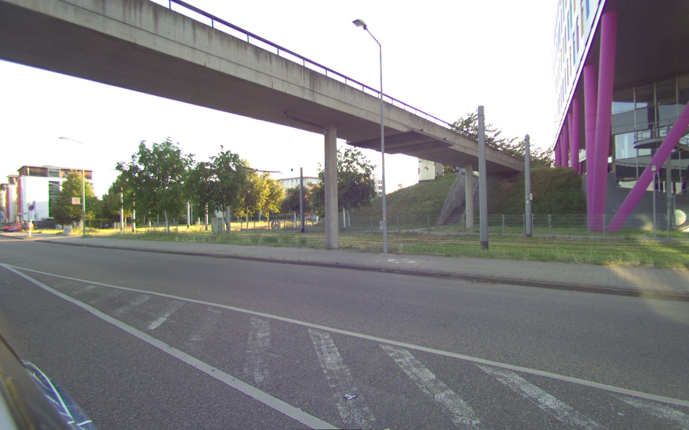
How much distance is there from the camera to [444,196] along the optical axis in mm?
41013

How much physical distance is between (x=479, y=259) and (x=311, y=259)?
5.88 meters

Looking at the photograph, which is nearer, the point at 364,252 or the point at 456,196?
the point at 364,252

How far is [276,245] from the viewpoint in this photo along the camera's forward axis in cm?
1821

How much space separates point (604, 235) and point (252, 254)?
815 inches

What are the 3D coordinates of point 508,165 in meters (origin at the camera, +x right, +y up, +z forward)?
(16.56, 4.63, 35.01)

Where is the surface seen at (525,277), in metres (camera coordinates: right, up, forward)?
(4.48, -1.50, 8.62)

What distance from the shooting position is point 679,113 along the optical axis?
2727 cm

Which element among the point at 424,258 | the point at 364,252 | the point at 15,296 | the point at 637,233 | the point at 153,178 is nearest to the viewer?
the point at 15,296

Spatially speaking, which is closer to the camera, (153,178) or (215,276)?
(215,276)

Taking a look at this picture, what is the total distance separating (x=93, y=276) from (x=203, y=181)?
15.3 m

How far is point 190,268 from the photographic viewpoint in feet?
37.9

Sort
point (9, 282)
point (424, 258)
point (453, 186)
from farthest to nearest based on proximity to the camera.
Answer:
point (453, 186) > point (424, 258) > point (9, 282)

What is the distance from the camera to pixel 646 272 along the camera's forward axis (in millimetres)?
8826

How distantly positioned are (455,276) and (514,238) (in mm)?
14778

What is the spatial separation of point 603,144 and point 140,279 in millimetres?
25254

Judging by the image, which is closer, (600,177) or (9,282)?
(9,282)

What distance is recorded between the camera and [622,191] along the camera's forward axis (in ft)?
99.1

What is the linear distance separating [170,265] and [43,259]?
6.51m

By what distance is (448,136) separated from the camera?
78.8 ft

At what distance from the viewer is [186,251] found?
56.8ft

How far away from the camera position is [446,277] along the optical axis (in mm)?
9486

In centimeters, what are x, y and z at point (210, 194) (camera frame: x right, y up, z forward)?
(-893, 131, 2492)
